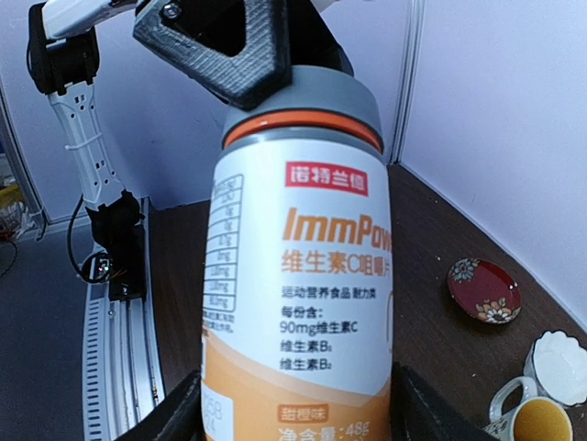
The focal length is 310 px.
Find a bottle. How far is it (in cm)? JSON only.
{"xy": [296, 326], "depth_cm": 6.2}
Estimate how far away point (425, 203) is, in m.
0.73
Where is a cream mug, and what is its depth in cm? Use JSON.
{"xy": [528, 418], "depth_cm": 23.4}
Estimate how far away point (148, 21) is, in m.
0.09
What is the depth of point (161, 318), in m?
0.45
